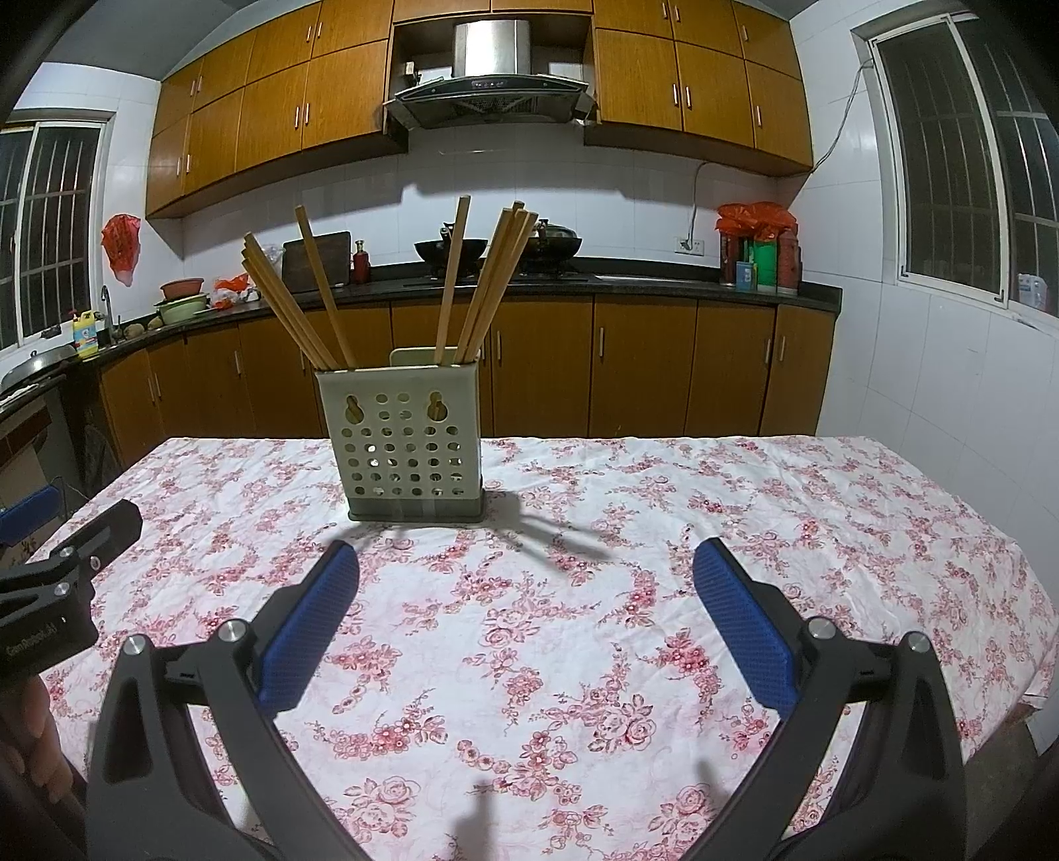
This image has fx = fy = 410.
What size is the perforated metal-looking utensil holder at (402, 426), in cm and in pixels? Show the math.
Real span ≈ 15.8 cm
Edges: (395, 350), (404, 521)
Span in pixels = √((404 − 395)² + (521 − 350)²) = 171 px
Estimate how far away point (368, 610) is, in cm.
25.4
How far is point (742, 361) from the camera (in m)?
1.529
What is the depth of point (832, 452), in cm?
48.6
